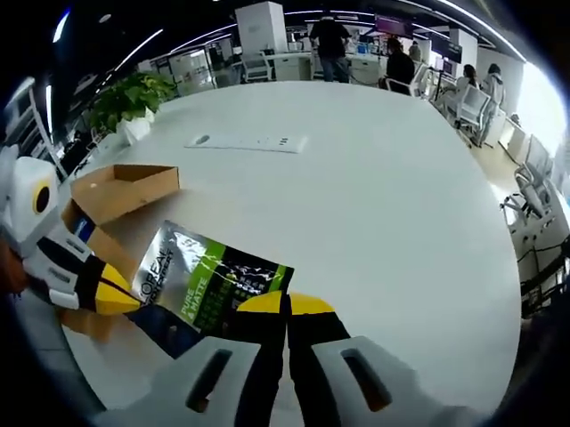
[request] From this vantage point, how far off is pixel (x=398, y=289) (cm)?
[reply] ~15.3 cm.
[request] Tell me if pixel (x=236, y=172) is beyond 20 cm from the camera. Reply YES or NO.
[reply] YES.
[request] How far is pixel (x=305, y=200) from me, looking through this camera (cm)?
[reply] ~24.3 cm.
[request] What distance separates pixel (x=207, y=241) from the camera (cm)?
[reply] ~15.2 cm.
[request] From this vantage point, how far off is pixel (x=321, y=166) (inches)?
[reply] ~11.2 in.
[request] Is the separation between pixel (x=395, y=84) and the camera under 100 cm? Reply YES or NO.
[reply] NO.
